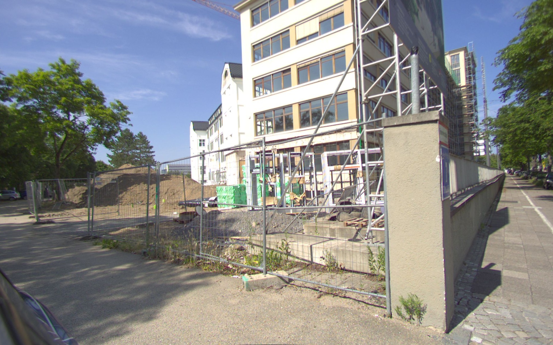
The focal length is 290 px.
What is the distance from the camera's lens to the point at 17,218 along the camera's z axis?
52.1 ft

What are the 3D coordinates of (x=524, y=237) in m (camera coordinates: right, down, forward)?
(5.44, 1.38, 6.19)

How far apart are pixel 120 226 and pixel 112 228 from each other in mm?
278

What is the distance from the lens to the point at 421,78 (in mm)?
2864

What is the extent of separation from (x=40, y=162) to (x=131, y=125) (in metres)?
38.4

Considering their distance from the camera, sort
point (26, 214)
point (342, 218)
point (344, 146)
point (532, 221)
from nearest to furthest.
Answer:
point (342, 218) → point (532, 221) → point (26, 214) → point (344, 146)

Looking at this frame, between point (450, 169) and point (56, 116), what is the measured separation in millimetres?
25965

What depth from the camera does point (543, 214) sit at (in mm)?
9435

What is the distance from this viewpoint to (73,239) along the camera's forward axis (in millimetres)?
8946

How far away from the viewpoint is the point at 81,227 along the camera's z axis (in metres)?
12.4

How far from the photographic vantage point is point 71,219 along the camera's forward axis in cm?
1463

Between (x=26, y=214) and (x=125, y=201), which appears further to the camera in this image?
(x=125, y=201)

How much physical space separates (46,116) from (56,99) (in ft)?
15.8

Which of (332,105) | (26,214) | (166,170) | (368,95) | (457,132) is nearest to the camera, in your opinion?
(368,95)

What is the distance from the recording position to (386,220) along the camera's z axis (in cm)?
762

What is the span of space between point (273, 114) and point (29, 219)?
21.5 metres

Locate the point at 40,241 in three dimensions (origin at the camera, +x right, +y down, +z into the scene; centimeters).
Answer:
(-698, 206, 864)

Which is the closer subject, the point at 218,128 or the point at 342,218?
the point at 342,218

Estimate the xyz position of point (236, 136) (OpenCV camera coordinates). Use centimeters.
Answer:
(-542, -517, 4373)

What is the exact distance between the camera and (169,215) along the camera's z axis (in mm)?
15369

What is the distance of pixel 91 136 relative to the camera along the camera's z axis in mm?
22042

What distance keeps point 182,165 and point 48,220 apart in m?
13.4

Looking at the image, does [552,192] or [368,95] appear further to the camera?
[552,192]
